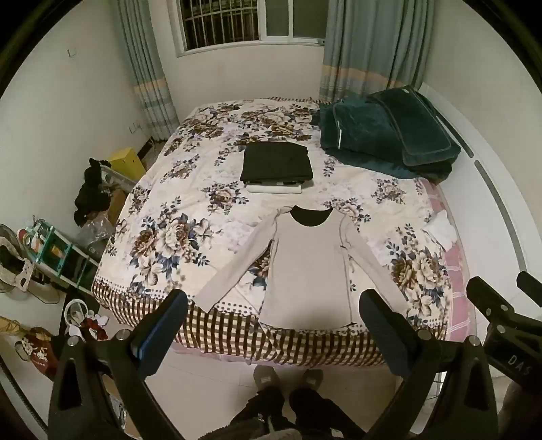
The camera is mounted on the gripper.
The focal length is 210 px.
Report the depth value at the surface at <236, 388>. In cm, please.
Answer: 75.8 cm or so.
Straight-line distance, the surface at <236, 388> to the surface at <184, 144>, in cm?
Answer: That's roughly 138.8 cm.
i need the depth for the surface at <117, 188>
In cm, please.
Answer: I'd estimate 132.4 cm.
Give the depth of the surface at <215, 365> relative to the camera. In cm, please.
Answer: Somewhere near 82.0 cm.
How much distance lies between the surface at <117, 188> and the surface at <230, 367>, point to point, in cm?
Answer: Somewhere around 152.1 cm.
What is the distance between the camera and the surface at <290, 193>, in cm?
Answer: 70.0 cm or so.
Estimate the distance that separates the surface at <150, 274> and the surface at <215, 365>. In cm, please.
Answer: The distance is about 54.1 cm.
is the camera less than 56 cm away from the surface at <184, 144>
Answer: No
